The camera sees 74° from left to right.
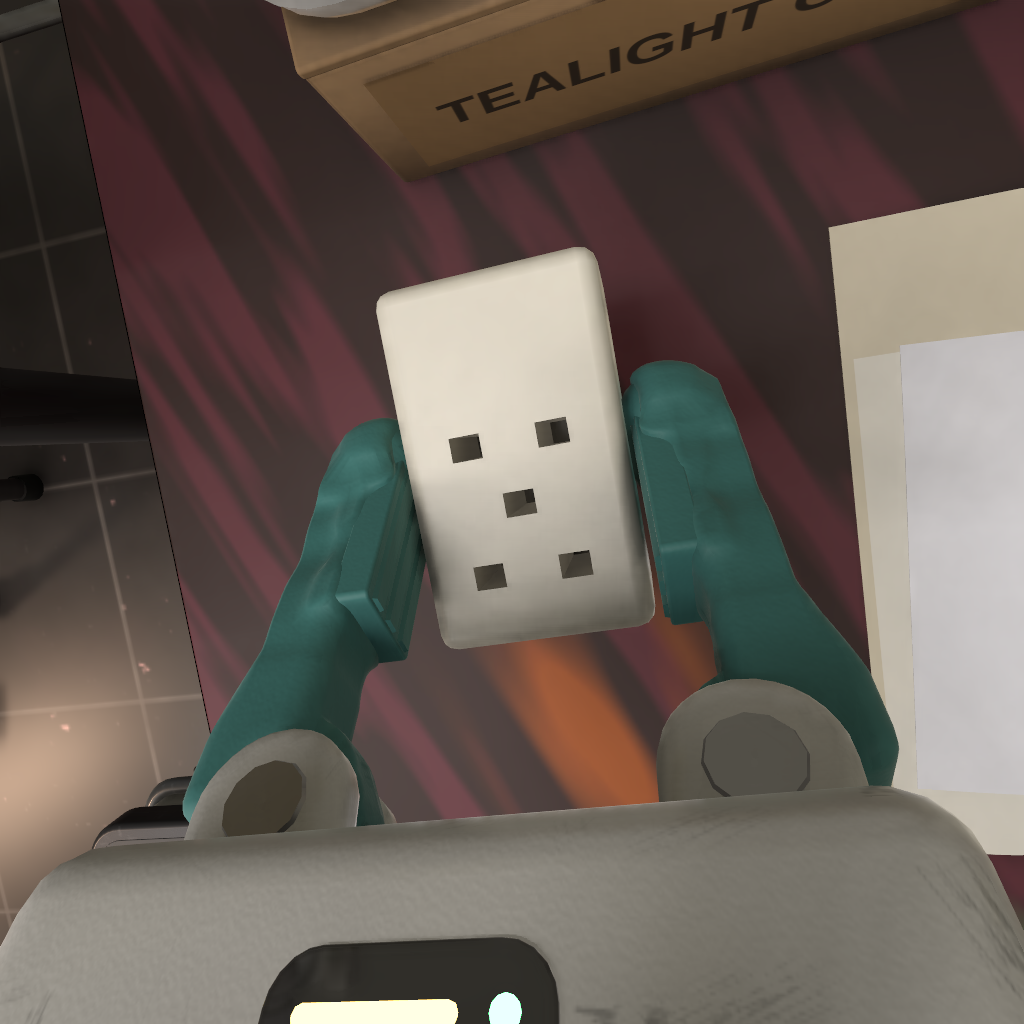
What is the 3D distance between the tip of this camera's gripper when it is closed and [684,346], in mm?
63

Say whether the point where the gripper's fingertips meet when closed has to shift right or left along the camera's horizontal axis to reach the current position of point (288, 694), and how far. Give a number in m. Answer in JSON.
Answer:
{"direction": "left", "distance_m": 0.030}

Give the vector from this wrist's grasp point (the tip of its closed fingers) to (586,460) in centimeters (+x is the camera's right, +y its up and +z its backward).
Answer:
(0.9, -0.4, 1.8)

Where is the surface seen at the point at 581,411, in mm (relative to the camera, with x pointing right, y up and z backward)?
(11, 15, -104)

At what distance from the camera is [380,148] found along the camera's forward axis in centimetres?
14.8

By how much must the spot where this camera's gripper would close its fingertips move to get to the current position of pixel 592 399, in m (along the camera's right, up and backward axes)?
(0.010, 0.005, 0.019)

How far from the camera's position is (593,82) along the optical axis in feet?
0.457

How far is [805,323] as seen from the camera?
158mm

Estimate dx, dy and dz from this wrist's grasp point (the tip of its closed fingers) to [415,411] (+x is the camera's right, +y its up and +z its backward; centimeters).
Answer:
(-1.8, 0.4, 1.4)

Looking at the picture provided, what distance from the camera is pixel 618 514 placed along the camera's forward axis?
105 mm

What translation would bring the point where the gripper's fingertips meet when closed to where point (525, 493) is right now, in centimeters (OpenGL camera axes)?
(0.0, -0.8, -0.5)

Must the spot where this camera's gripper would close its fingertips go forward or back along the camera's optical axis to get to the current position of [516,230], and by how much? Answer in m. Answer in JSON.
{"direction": "forward", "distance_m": 0.044}

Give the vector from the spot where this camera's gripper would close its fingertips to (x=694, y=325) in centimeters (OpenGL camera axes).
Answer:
(4.1, 3.3, -3.9)

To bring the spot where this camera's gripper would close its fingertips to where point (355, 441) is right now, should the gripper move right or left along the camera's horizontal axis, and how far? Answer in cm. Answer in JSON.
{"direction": "left", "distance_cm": 2.9}

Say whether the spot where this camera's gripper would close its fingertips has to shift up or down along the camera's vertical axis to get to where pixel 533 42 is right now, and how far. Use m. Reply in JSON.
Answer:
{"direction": "up", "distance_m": 0.072}

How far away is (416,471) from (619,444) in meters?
0.033

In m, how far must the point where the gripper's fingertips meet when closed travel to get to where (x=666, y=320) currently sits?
0.063

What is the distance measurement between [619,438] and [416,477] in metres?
0.033

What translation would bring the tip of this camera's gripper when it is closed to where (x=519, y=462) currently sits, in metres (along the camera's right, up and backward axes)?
(-0.001, -0.004, 0.016)

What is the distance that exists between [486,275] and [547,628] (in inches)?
2.20
